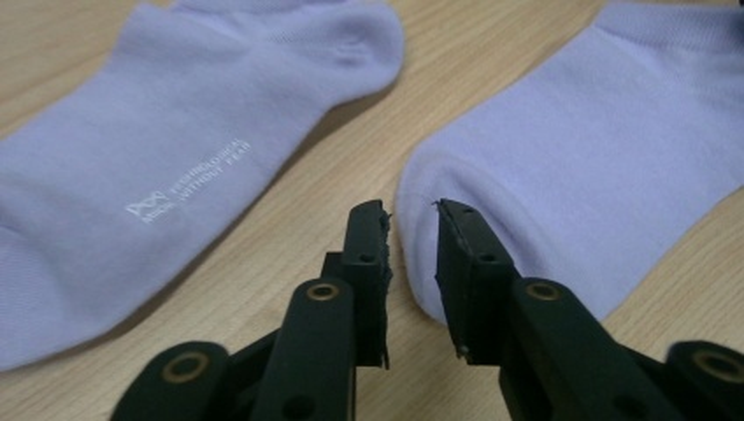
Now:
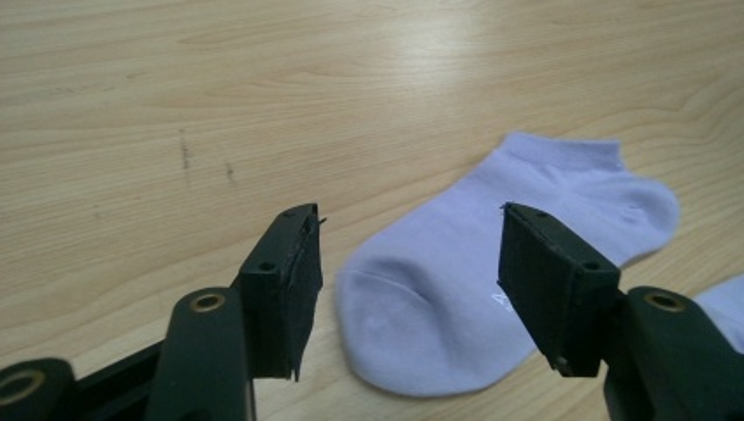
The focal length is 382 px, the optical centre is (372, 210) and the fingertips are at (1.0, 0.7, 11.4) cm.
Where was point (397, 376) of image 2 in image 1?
out of view
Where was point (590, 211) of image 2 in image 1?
[288, 61]
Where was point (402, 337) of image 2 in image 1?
out of view
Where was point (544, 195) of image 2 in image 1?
[222, 54]
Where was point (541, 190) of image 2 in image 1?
[216, 48]
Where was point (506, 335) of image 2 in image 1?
[130, 258]
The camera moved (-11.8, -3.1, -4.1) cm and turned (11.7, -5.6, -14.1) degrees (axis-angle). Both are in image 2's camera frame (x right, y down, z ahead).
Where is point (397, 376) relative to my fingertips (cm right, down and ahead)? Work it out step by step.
Same point in image 1: out of view, so can't triangulate
Estimated depth ≈ 14.7 cm
Right of the camera = (x - centre x) × depth / focal length = (397 - 372) × 14.7 / 382 = 1.0 cm
Down from the camera = (y - centre y) × depth / focal length = (376 - 210) × 14.7 / 382 = 6.4 cm
Offset = (right, down, depth) - fingertips = (1.0, 6.4, 14.7) - (1.0, 0.7, 11.4) = (0.0, 5.7, 3.3) cm
Would the fingertips close on that exact spot? no
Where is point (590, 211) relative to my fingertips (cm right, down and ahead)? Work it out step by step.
Same point in image 1: (288, 61)
Lens distortion: small
Corrected for the turn = (288, 61) rotated by (-11.7, 5.6, 14.1) degrees = (357, 136)
Shift in x = 357 - 590 = -233 px
Pixels from centre = 357 - 372 = -15 px
Depth = (focal length × move right - pixels from centre × move ahead) / shift = (382 × (-11.8) - (-15) × (-4.1)) / (-233) = (-4507.6 - 61.5) / (-233) = -4569.1 / (-233) = 19.6 cm
Right of the camera = (x - centre x) × depth / focal length = (590 - 372) × 19.6 / 382 = 11.2 cm
Down from the camera = (y - centre y) × depth / focal length = (211 - 210) × 19.6 / 382 = 0.1 cm
Offset = (right, down, depth) - fingertips = (11.2, 0.1, 19.6) - (1.0, 0.7, 11.4) = (10.2, -0.6, 8.2) cm
Would the fingertips close on that exact spot? no
